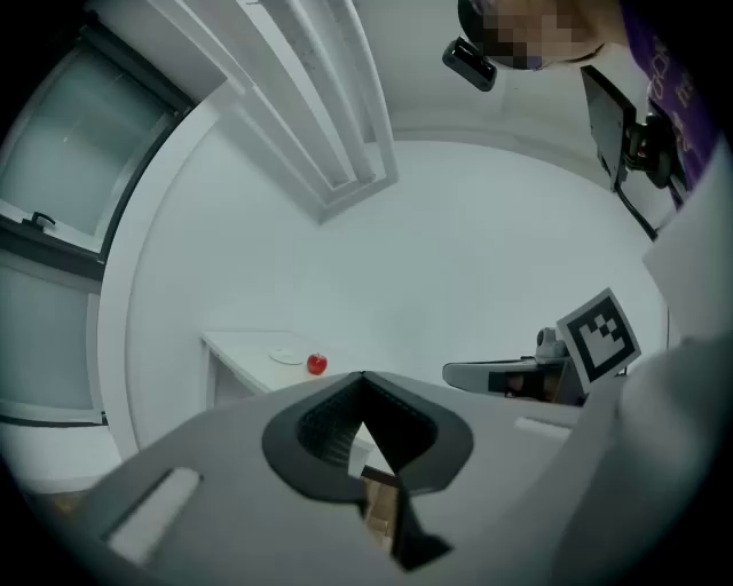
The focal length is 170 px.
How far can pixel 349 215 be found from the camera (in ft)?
3.84

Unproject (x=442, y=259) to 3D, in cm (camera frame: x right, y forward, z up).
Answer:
(43.7, 93.3, 18.4)

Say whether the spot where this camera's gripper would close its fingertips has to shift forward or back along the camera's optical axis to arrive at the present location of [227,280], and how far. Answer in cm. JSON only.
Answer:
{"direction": "forward", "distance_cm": 55.0}

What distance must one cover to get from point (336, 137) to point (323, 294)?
3.510 ft

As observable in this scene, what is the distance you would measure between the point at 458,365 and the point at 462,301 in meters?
0.79

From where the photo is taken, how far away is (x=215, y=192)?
0.51 meters

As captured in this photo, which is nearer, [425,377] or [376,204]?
[425,377]

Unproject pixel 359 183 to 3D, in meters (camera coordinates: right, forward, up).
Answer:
(-0.055, 1.203, 0.830)

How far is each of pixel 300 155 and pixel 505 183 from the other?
4.451 ft

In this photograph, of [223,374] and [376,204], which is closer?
[223,374]

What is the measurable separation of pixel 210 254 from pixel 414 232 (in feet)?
3.46

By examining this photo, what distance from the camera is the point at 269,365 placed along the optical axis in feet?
1.80

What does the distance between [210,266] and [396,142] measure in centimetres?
159.6

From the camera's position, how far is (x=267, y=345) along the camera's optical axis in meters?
0.74

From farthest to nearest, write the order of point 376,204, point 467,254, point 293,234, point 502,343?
1. point 376,204
2. point 293,234
3. point 467,254
4. point 502,343

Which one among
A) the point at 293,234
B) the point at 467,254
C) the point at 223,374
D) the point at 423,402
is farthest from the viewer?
the point at 293,234

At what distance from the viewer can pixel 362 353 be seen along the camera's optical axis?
0.98 m

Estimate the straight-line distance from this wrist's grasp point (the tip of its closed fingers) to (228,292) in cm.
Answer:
85.6

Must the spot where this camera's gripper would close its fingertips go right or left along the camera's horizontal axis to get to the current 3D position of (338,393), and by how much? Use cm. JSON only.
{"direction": "left", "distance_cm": 2.3}

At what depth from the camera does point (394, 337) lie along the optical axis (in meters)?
0.94

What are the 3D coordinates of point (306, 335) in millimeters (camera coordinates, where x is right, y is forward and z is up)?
(-401, 1106, -300)

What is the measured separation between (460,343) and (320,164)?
1.47 metres

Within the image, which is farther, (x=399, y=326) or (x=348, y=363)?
(x=399, y=326)

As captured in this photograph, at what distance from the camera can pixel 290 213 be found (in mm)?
935

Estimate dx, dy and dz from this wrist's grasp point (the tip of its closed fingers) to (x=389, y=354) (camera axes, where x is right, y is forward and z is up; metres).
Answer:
(0.125, 0.822, -0.300)

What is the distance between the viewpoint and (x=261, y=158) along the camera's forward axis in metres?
0.65

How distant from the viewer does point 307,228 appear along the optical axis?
3.641 ft
